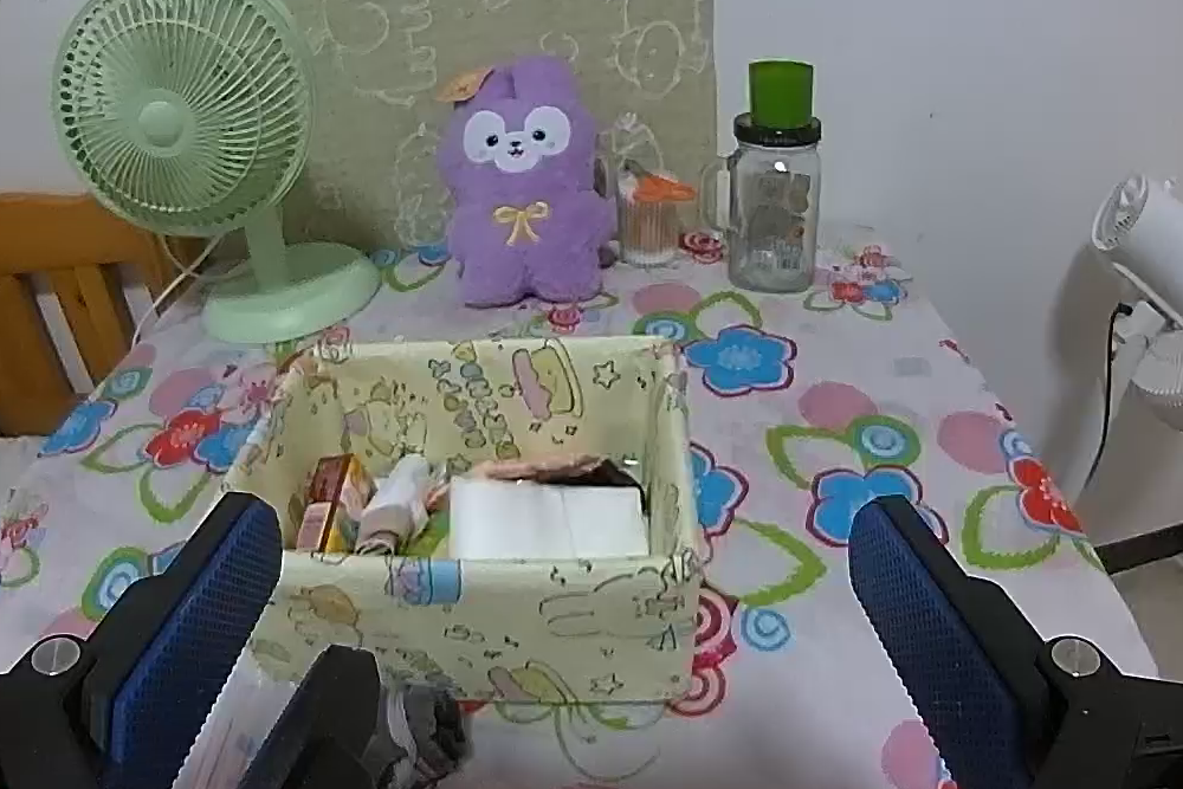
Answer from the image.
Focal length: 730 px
Query: Does the purple plush toy at [532, 221] fit in 25 centimetres of space side to side? Answer yes or no.
Result: Yes
Query: Which of the pale yellow cartoon-print fabric box at [592, 633] and the purple plush toy at [532, 221] is at the front, depth-wise?
Result: The pale yellow cartoon-print fabric box
Query: What is the direct line distance between the green lid at [776, 83] and the pale yellow cartoon-print fabric box at [592, 633]? (in centimeters) A rough figure will do. Write numbers in words.
Result: Forty-two centimetres
